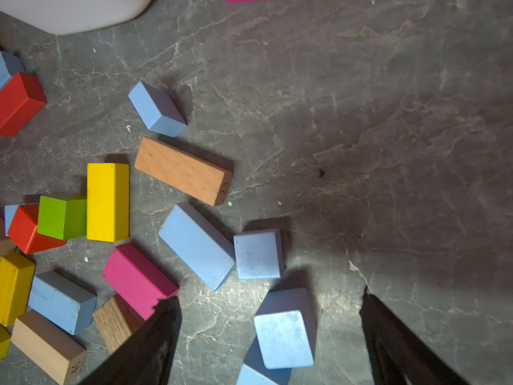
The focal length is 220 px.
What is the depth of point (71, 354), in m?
0.20
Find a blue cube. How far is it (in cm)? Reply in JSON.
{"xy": [160, 114], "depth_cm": 15.0}
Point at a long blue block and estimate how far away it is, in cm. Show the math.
Position in the image: (197, 242)
Endpoints: (169, 214), (229, 274)
Span in pixels = √((229 - 169)² + (274 - 214)²) = 85 px
True span ≈ 6.0 cm
Distance from the camera = focal length × true span / span in pixels = 220 × 6.0 / 85 = 15.5 cm
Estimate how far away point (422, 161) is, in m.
0.14
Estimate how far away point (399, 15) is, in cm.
13.8
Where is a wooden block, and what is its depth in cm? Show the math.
Position in the image: (203, 180)
Endpoints: (138, 152), (227, 191)
Span in pixels = √((227 - 138)² + (191 - 152)²) = 97 px
True span ≈ 7.6 cm
Distance from the camera = focal length × true span / span in pixels = 220 × 7.6 / 97 = 17.2 cm
